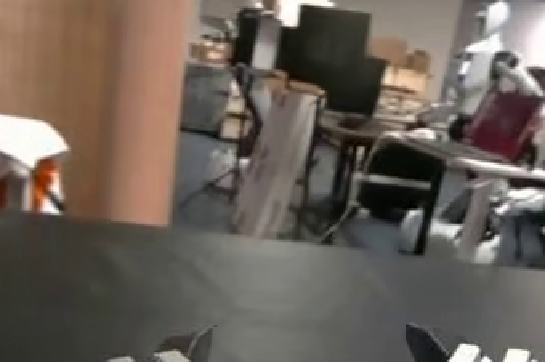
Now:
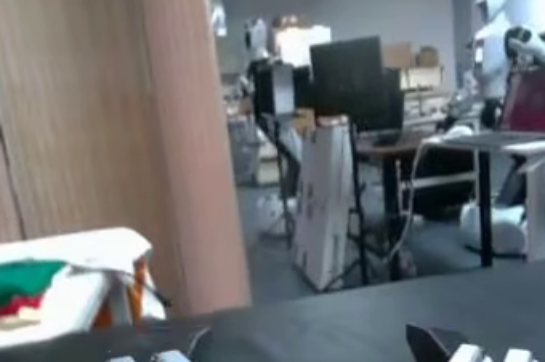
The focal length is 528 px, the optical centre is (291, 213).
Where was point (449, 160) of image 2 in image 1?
[409, 165]
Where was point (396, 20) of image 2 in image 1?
[400, 16]
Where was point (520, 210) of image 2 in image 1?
[458, 227]
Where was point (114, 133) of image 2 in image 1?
[70, 28]
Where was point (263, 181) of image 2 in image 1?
[225, 135]
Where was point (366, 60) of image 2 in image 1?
[353, 38]
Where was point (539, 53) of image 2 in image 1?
[520, 82]
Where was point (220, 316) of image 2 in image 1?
[88, 222]
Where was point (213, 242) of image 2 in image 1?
[144, 170]
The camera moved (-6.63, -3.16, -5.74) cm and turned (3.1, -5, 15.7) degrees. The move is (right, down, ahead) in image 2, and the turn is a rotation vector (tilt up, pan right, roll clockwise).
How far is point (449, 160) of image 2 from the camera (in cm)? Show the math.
Match in image 1: (409, 165)
Lens distortion: small
Corrected for the turn = (409, 165) rotated by (-3.1, 5, -15.7) degrees = (443, 156)
Parallax in x = 443 - 449 = -6 px, too small to triangulate
Estimated depth ≈ 406.0 cm
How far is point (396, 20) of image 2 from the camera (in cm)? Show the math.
Match in image 1: (400, 16)
Lens distortion: small
Corrected for the turn = (400, 16) rotated by (-3.1, 5, -15.7) degrees = (392, 16)
Parallax in x = 392 - 396 = -4 px, too small to triangulate
Estimated depth ≈ 646.4 cm
